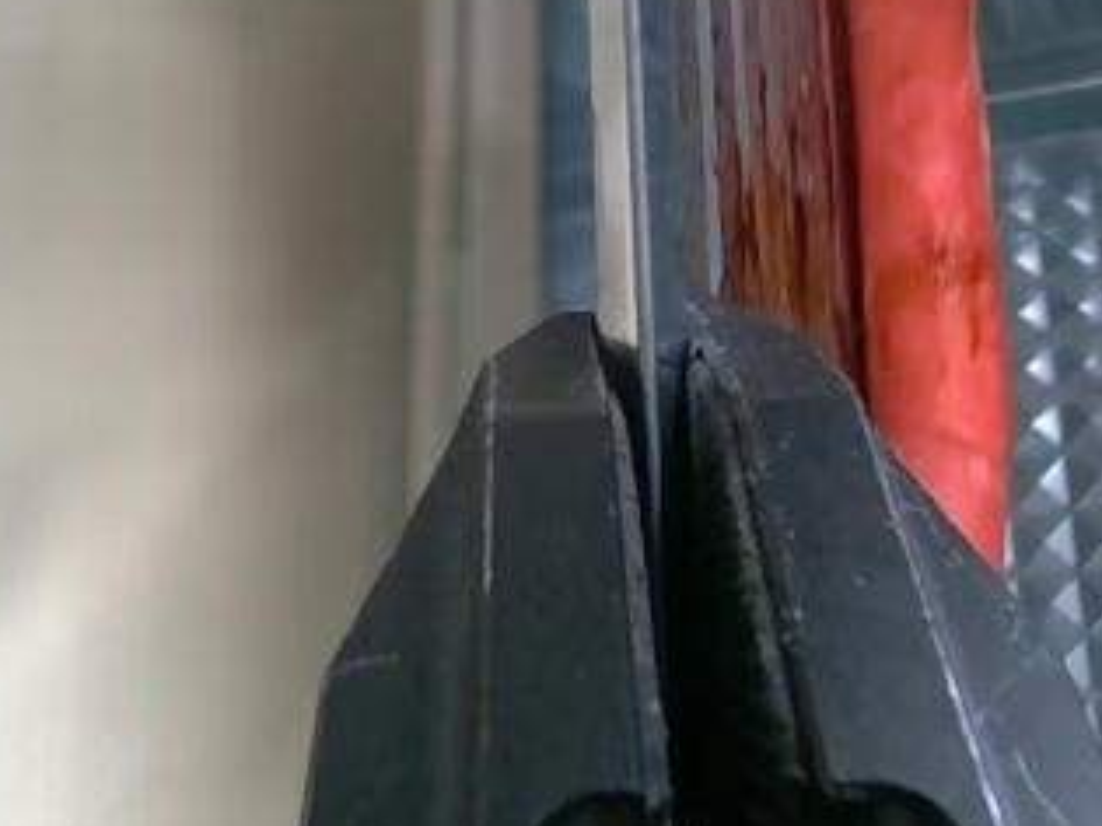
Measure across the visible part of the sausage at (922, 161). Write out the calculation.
Real size ≈ 1.6 cm
Opposite edges: (857, 167), (986, 157)
Size in pixels = sqrt((986 - 857)^2 + (167 - 157)^2) = 129 px
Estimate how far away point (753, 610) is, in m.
0.064
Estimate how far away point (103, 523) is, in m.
0.181
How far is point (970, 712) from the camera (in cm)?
5.9
